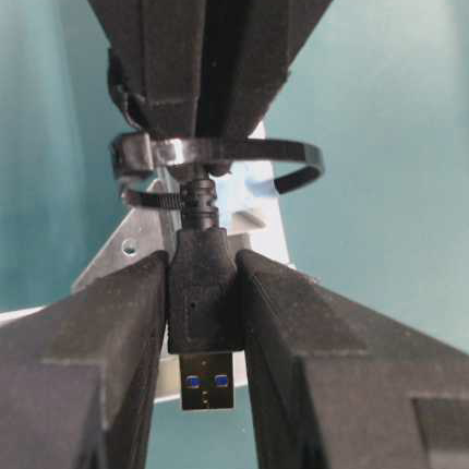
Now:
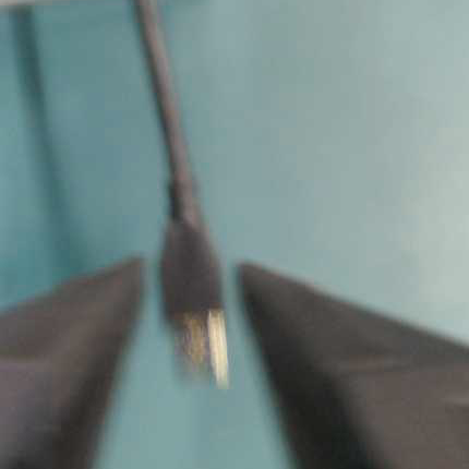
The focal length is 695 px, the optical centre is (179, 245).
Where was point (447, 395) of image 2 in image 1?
on the gripper
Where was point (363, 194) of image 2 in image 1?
out of view
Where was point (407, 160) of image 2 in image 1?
out of view
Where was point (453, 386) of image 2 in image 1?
on the gripper
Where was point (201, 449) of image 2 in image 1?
out of view
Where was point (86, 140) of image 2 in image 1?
out of view
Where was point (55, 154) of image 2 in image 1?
out of view
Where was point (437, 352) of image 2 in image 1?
on the gripper
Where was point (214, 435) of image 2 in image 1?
out of view
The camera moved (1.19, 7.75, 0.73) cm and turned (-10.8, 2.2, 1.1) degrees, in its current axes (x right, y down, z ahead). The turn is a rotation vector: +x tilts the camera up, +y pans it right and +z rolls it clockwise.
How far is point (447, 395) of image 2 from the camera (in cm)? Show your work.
Same point in image 1: it moves with the camera, so can't triangulate
Estimated depth ≈ 9.4 cm
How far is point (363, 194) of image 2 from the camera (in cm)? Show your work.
Same point in image 1: out of view, so can't triangulate
Estimated depth ≈ 22.1 cm
